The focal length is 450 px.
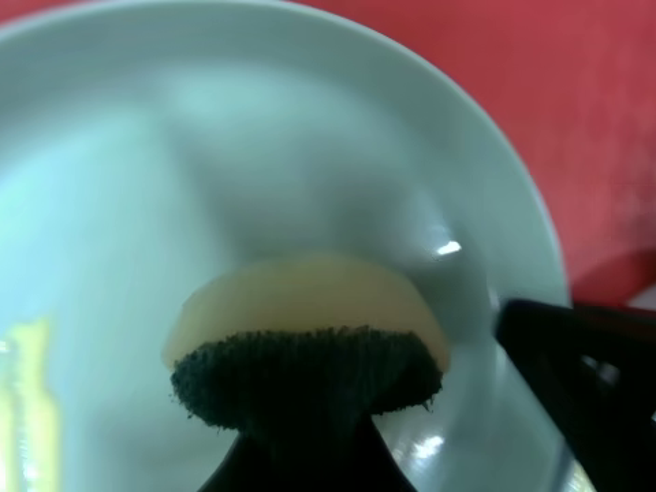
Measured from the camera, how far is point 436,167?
128 mm

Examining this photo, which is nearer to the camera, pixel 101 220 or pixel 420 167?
pixel 101 220

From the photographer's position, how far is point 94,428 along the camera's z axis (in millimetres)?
100

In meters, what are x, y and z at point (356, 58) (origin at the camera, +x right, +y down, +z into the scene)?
(0.007, -0.048, 0.113)

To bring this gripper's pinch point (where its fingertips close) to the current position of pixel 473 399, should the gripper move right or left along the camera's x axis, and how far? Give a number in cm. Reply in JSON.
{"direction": "right", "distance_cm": 5.0}

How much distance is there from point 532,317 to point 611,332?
0.84 inches

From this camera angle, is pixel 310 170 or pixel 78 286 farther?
pixel 310 170

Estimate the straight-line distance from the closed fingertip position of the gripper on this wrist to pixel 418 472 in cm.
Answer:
6.5

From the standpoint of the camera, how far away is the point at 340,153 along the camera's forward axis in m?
0.118

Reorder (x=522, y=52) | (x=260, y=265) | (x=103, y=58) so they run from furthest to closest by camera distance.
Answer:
(x=522, y=52), (x=260, y=265), (x=103, y=58)

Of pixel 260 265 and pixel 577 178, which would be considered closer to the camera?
pixel 260 265

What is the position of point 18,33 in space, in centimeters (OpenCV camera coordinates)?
(-5.9, -4.1, 8.2)

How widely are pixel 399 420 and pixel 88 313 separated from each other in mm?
93

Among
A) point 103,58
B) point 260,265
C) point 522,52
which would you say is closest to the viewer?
point 103,58

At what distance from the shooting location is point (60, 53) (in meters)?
0.086

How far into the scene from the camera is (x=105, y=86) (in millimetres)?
92

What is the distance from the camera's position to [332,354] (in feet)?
0.224

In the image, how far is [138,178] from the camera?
98mm

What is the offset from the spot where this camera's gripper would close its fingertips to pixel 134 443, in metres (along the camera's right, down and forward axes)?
(-0.042, 0.013, 0.009)

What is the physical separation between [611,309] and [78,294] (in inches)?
5.32

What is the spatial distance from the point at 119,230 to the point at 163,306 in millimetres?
20

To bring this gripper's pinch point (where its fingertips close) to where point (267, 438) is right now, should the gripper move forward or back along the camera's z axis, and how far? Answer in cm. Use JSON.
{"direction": "back", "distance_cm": 2.8}

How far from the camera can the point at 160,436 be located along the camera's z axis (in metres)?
0.107

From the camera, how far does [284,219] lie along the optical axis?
0.114 metres

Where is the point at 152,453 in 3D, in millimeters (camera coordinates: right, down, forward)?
(-43, 51, 106)

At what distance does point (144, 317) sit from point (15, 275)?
2.8 centimetres
